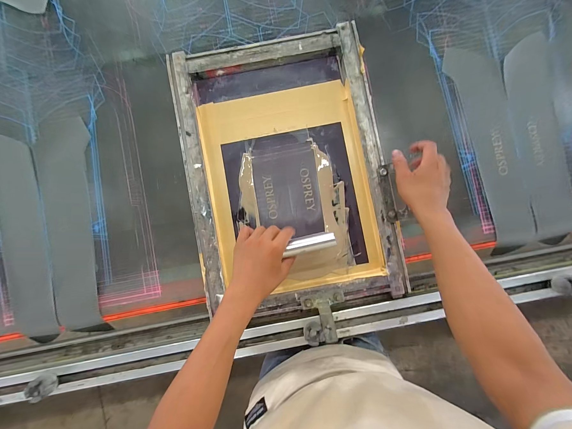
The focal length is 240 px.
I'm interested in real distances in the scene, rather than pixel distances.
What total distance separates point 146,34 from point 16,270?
1.863 ft

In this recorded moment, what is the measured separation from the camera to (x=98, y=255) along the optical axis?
0.499 meters

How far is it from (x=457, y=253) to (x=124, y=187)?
2.034ft

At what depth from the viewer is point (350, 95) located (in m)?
0.503

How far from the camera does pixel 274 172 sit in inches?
20.20

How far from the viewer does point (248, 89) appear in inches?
20.36

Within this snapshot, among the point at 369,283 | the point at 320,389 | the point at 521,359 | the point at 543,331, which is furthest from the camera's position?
the point at 543,331

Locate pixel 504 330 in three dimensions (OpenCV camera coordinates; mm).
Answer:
(259, 137, 285)

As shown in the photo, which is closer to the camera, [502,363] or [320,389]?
[502,363]

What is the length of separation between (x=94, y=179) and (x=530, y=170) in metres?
0.917

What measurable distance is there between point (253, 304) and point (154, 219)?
12.22 inches

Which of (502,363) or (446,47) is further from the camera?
(446,47)

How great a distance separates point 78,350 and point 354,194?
25.48 inches

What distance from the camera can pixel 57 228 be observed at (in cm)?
52.9

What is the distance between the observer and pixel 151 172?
0.511m

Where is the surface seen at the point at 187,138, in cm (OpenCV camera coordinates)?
(-20.1, -15.5, 49.0)

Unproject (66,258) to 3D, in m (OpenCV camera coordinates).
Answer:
(-0.489, 0.099, 0.538)

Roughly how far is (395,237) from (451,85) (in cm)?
34.6

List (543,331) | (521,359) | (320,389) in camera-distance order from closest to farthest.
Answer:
(521,359)
(320,389)
(543,331)

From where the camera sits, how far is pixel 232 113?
1.698 feet

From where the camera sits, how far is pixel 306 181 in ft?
1.683

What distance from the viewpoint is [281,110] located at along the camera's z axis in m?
0.512

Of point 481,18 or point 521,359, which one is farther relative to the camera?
point 481,18
